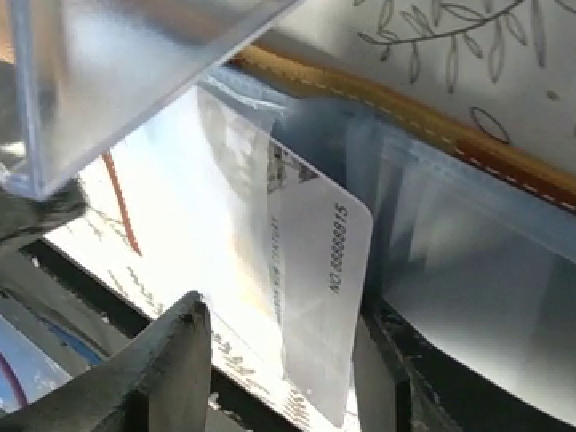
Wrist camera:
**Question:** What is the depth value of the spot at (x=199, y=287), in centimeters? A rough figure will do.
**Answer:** About 21 cm from the camera.

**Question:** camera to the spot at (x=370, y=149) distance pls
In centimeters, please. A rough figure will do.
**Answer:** 12 cm or so.

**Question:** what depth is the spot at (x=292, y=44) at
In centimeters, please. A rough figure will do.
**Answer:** It's about 12 cm away.

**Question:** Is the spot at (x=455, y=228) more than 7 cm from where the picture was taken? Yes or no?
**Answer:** yes

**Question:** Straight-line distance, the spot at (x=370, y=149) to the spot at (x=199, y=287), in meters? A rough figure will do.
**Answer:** Roughly 0.11 m.

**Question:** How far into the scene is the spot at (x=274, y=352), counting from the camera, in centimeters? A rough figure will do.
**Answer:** Close to 20 cm.

